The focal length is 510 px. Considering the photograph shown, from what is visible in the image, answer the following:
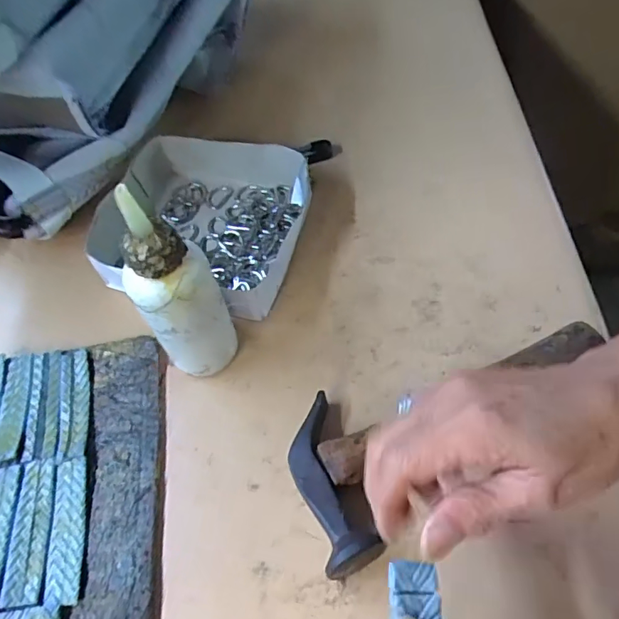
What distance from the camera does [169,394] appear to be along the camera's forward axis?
33.3 cm

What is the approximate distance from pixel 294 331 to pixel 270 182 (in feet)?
0.464

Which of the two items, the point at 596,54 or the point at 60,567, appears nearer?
the point at 60,567

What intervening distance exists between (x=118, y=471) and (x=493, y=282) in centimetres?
27.7

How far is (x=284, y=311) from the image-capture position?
0.361 meters

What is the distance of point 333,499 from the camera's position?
269mm

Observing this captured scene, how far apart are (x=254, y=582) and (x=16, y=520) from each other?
14.1 cm

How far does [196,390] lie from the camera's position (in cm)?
33.3

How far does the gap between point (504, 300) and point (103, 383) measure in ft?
0.919

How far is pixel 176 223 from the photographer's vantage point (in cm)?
40.9

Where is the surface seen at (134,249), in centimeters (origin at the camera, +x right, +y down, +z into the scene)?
(-8.5, -2.9, 24.6)

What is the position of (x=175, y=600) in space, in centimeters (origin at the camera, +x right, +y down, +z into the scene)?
(-7.1, 15.3, 26.6)

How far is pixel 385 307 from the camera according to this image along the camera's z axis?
35.7 centimetres

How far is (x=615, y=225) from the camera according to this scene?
1047 millimetres

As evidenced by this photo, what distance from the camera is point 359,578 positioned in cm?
26.4

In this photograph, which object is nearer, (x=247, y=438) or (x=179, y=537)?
(x=179, y=537)

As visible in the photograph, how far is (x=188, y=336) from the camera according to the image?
292 mm

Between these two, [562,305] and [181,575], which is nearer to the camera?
[181,575]

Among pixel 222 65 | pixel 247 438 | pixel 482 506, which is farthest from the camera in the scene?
pixel 222 65

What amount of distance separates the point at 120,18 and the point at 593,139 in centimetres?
94.8

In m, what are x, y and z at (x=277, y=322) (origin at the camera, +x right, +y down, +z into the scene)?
(-0.022, 0.009, 0.356)

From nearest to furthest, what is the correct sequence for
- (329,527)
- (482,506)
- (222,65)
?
(482,506), (329,527), (222,65)

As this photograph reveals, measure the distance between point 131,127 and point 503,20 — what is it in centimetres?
60.4
